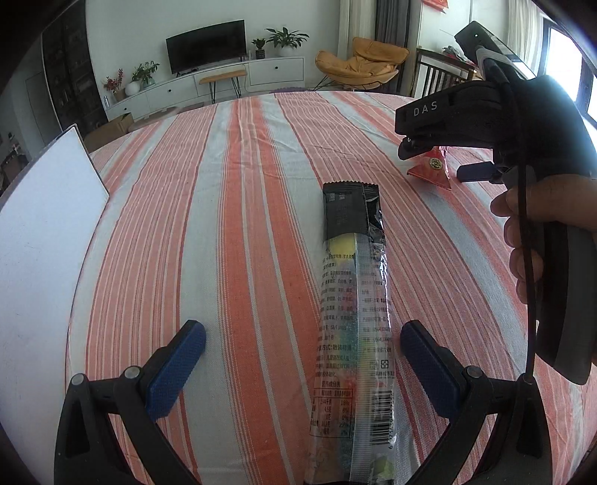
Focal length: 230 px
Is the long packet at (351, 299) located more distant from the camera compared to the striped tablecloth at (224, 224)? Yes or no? No.
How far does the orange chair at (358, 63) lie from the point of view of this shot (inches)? Roughly 55.5 in.
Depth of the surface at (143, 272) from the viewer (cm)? Roughly 13.1 cm.
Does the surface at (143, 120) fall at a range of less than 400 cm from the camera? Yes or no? Yes.
